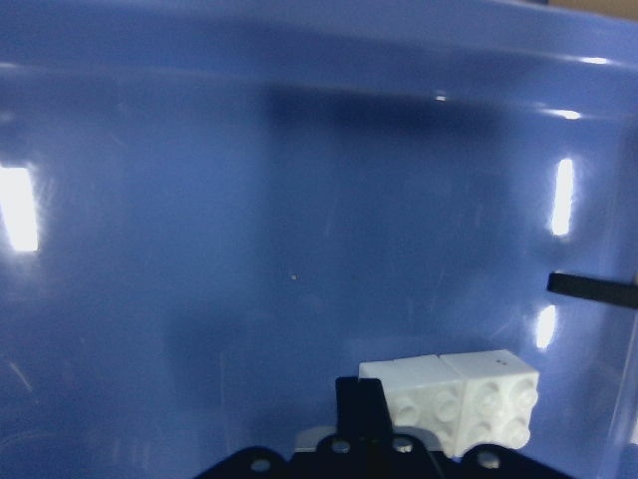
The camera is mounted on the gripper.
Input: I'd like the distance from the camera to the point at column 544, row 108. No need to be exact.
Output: About 7 in from the camera.
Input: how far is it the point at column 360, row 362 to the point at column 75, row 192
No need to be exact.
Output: I'd say 4 in.
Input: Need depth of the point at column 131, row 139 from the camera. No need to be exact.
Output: 5 in.
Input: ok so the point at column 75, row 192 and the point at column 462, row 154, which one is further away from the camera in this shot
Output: The farther one is the point at column 462, row 154.
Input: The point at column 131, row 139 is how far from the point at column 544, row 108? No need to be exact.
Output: I'd say 6 in.
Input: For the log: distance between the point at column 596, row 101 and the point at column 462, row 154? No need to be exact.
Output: The distance is about 2 in.
